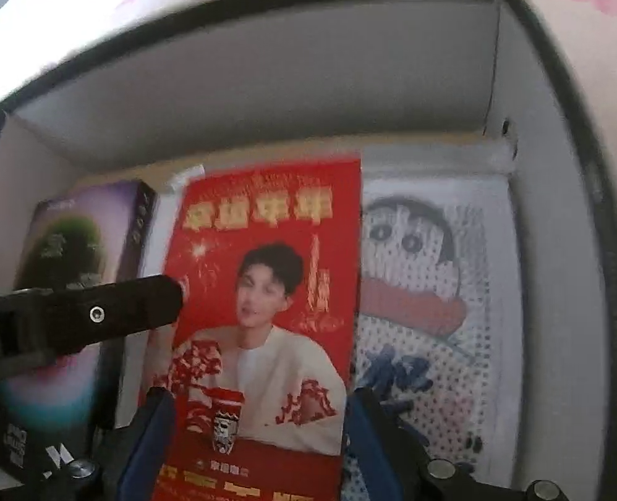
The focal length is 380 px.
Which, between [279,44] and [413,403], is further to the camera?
[279,44]

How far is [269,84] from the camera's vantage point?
0.177m

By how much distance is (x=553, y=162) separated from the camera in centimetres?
10.3

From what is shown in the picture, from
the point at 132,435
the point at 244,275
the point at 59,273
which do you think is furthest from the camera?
the point at 59,273

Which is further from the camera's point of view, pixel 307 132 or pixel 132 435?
pixel 307 132

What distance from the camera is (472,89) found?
16.4cm

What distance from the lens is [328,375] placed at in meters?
0.129

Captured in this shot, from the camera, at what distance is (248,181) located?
172 mm

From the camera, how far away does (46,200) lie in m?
0.216

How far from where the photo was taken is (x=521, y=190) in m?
0.140

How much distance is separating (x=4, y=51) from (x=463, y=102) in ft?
2.800

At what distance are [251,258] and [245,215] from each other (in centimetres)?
2.1

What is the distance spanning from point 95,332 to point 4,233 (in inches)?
6.44

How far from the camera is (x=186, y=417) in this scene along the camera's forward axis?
13.5cm

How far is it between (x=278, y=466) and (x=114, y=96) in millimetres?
202

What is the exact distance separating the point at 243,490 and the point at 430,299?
0.325 feet

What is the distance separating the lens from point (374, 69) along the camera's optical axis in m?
0.164

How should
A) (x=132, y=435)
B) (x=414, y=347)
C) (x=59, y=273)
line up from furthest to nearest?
(x=59, y=273)
(x=414, y=347)
(x=132, y=435)

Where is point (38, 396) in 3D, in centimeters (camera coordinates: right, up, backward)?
(-14.6, -7.7, -15.8)

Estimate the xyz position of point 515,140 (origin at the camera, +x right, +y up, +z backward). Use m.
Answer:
(0.092, 0.051, -0.147)

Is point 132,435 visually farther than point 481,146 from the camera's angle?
No

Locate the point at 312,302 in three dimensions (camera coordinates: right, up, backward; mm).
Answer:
(2, -19, -141)

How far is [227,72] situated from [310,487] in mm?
184
